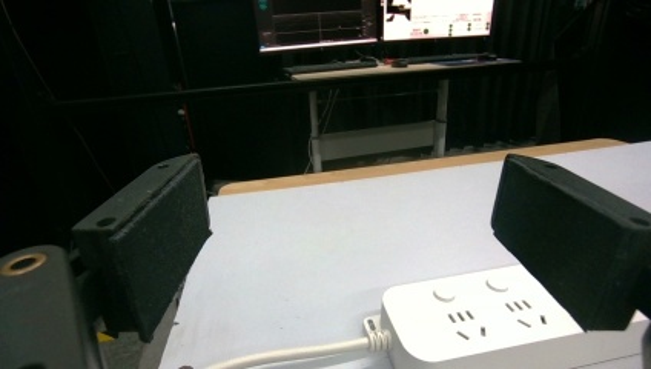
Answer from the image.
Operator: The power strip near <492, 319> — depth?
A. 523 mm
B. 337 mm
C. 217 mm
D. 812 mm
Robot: C
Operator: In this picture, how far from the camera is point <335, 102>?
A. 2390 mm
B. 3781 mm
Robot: A
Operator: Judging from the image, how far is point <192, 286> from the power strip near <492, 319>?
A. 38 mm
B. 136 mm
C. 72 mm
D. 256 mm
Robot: D
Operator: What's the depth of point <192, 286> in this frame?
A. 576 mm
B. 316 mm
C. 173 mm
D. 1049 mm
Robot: B
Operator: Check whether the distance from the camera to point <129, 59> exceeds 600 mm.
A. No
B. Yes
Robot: B
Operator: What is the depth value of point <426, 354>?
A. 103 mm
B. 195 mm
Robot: B
